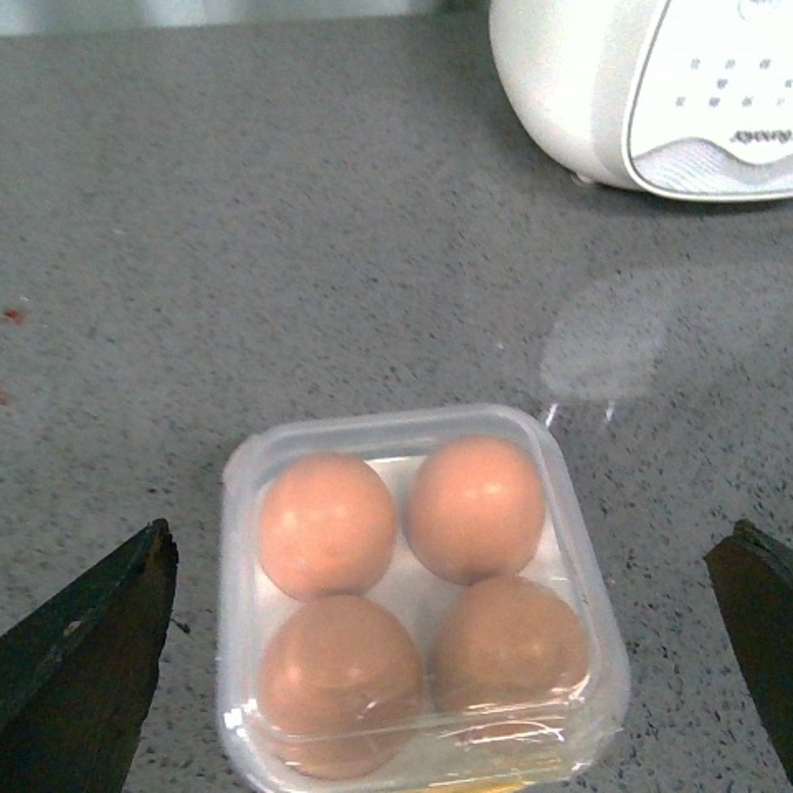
### Would you say the white kitchen appliance is less than 0.6 m from the gripper's fingertips?
A) Yes
B) No
A

